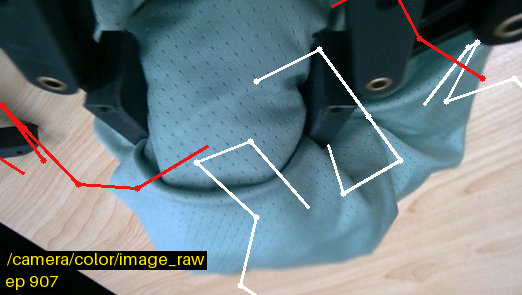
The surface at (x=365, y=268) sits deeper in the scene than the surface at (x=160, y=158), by 13.5 centimeters.
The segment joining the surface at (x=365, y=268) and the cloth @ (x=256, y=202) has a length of 17.9 centimeters.
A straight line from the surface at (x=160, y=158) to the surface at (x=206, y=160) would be 1.4 centimeters long.
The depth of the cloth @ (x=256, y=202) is 8.0 centimeters.
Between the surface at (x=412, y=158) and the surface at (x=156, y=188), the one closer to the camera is the surface at (x=156, y=188).
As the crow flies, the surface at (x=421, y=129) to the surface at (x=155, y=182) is 10.7 centimeters.
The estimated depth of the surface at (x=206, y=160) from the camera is 7.7 centimeters.
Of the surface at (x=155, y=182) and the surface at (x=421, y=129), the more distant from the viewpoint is the surface at (x=421, y=129).
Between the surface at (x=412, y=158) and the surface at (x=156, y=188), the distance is 10.0 centimeters.
